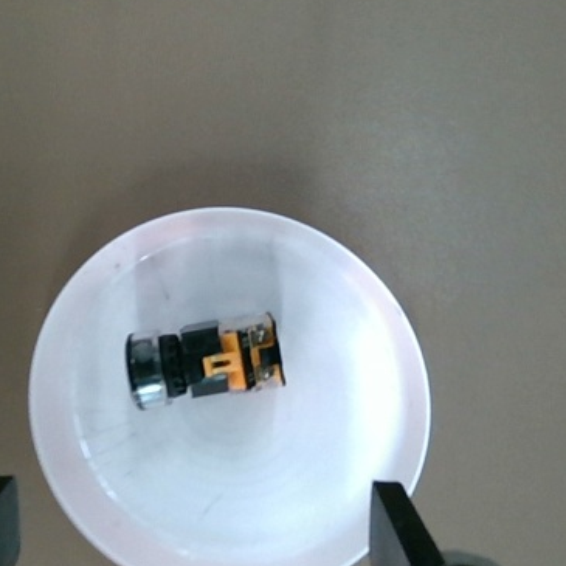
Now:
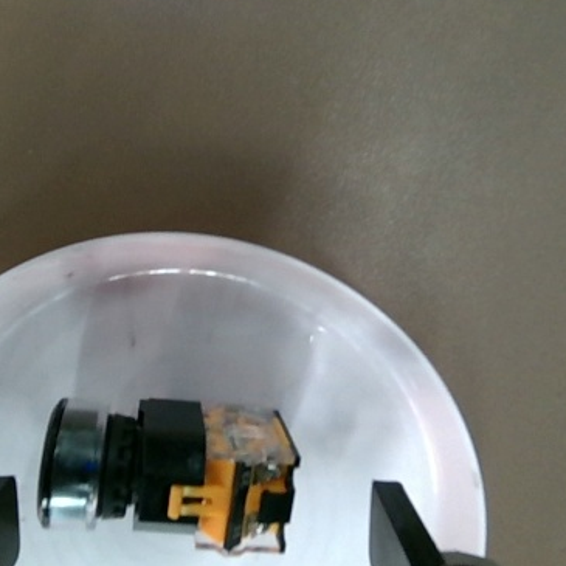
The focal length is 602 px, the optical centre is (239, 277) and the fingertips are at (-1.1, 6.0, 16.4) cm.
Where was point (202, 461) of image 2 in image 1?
[217, 338]
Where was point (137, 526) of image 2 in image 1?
[192, 392]
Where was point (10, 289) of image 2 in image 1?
[82, 284]
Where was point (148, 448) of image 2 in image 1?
[184, 342]
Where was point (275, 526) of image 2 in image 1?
[276, 370]
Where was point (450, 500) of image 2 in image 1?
[391, 333]
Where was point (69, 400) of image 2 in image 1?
[134, 334]
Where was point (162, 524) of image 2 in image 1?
[207, 390]
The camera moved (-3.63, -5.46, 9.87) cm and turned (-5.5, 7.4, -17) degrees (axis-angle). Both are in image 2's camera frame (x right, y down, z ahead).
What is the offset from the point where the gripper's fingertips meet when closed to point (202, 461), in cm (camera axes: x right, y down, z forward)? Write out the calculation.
Match in image 1: (217, 338)
Lens distortion: small
Without the rotation = (217, 338) rotated by (5.5, -7.4, 17) degrees = (131, 260)
Disparity in y = 260 - 461 = -201 px
Pixels from centre = 260 - 277 = -17 px
Depth = (focal length × move down - pixels from centre × move ahead) / disparity = (602 × (-5.46) - (-17) × 9.87) / (-201) = (-3286.92 - (-167.79)) / (-201) = -3119.13 / (-201) = 15.5 cm
Right of the camera = (x - centre x) × depth / focal length = (202 - 239) × 15.5 / 602 = -1.0 cm
Down from the camera = (y - centre y) × depth / focal length = (461 - 277) × 15.5 / 602 = 4.7 cm
Offset = (right, down, depth) - fingertips = (-1.0, 4.7, 15.5) - (-1.1, 6.0, 16.4) = (0.1, -1.3, -0.9) cm
Would closing now pinch that exact spot? maybe
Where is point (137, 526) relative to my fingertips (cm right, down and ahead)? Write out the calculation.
Match in image 1: (192, 392)
Lens distortion: small
Without the rotation = (192, 392) rotated by (5.5, -7.4, 17) degrees = (91, 305)
Disparity in y = 305 - 526 = -221 px
Pixels from centre = 305 - 277 = 28 px
Depth = (focal length × move down - pixels from centre × move ahead) / disparity = (602 × (-5.46) - 28 × 9.87) / (-221) = (-3286.92 - 276.36) / (-221) = -3563.28 / (-221) = 16.1 cm
Right of the camera = (x - centre x) × depth / focal length = (137 - 239) × 16.1 / 602 = -2.7 cm
Down from the camera = (y - centre y) × depth / focal length = (526 - 277) × 16.1 / 602 = 6.7 cm
Offset = (right, down, depth) - fingertips = (-2.7, 6.7, 16.1) - (-1.1, 6.0, 16.4) = (-1.6, 0.7, -0.3) cm
Would closing now pinch that exact spot? yes
